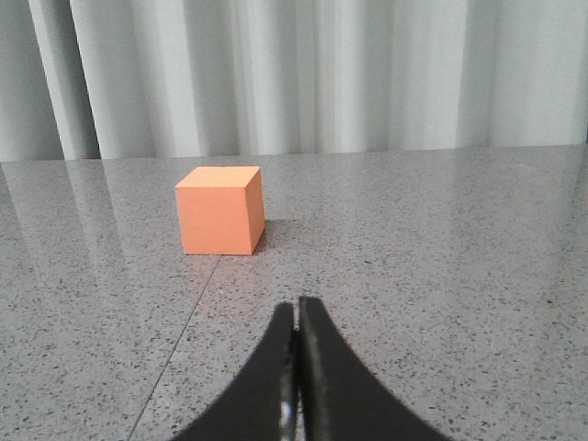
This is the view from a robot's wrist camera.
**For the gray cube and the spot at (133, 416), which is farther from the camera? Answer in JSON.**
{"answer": null}

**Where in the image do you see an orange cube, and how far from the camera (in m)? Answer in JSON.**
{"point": [221, 209], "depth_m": 0.377}

